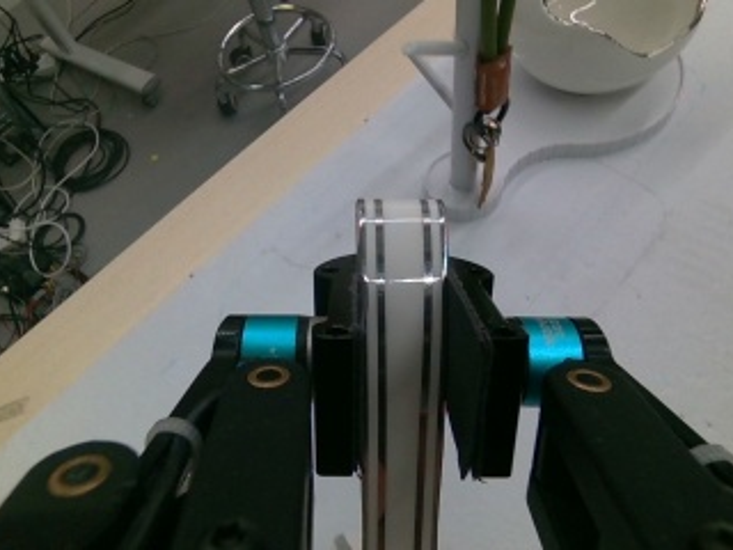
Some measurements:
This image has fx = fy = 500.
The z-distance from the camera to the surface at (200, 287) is 37.5 cm.
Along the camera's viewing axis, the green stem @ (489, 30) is 24.7 cm out.
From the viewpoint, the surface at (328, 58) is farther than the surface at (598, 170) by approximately 98.6 cm.
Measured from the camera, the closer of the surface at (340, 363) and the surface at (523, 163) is the surface at (340, 363).
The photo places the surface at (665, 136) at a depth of 38.4 cm.
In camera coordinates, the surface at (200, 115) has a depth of 138.2 cm.
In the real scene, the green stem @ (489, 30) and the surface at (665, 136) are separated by 21.7 cm, point to point.
